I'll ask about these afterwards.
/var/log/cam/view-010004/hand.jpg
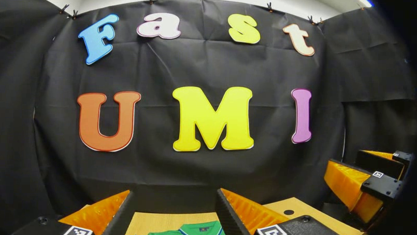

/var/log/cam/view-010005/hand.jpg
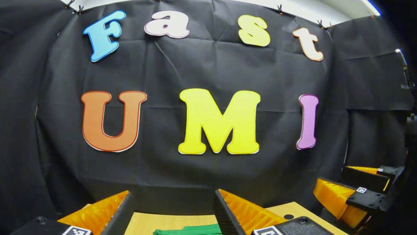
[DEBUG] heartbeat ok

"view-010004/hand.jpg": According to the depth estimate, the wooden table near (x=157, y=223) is 0.491 m from the camera.
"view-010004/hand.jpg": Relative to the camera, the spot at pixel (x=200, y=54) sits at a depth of 0.702 m.
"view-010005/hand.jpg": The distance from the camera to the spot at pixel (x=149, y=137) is 0.611 m.
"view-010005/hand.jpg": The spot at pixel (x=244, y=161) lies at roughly 0.657 m from the camera.
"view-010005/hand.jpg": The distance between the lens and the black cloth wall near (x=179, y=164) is 0.612 m.
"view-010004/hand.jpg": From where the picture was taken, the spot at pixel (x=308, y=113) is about 0.738 m away.
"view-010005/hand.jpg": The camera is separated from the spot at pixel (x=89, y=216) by 0.070 m.
